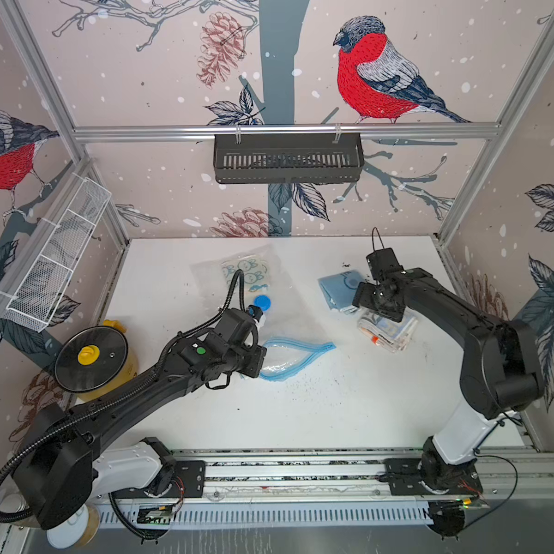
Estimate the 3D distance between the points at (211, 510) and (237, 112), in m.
0.975
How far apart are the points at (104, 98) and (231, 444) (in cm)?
94.7
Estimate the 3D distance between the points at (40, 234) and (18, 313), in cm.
19.8
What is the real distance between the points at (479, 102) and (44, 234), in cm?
114.7
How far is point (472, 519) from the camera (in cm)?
69.6
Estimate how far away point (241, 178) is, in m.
0.923
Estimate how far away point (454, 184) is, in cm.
109.8
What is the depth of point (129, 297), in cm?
107.6
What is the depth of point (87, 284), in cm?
106.7
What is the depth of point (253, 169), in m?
1.065
